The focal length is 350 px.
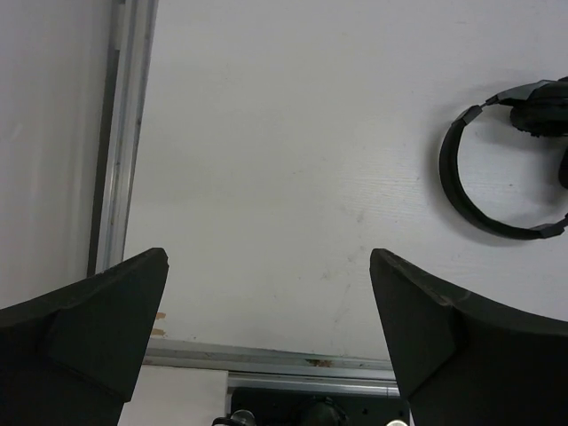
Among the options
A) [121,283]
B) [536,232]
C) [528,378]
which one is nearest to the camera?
[528,378]

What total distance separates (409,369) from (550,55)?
500mm

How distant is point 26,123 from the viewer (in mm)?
351

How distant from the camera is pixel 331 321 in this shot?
402 millimetres

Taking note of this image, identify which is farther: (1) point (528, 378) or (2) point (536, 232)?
(2) point (536, 232)

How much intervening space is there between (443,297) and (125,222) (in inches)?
16.34

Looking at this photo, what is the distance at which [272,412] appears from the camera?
38.8 cm

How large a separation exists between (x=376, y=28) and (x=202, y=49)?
223 mm

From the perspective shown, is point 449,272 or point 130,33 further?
point 130,33

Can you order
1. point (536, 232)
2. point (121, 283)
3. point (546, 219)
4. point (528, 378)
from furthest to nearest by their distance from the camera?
point (546, 219), point (536, 232), point (121, 283), point (528, 378)

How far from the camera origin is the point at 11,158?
1.092 feet

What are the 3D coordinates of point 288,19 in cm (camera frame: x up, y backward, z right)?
(25.4, -44.1, 0.3)

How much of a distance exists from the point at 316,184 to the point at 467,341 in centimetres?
35.1

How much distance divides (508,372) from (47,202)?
44.9 cm

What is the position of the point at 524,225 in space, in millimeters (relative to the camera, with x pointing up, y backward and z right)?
(-9, -408, 282)

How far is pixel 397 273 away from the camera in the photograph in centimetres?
11.6

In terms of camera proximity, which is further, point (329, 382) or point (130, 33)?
point (130, 33)

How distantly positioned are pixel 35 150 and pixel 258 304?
0.964 feet

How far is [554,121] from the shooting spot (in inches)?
14.97

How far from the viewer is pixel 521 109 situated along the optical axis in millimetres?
391

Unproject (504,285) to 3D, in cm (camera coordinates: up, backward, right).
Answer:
(-7.9, -40.2, 25.5)

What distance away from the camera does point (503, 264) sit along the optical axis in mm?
404

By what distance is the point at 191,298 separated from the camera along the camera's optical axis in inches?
16.09
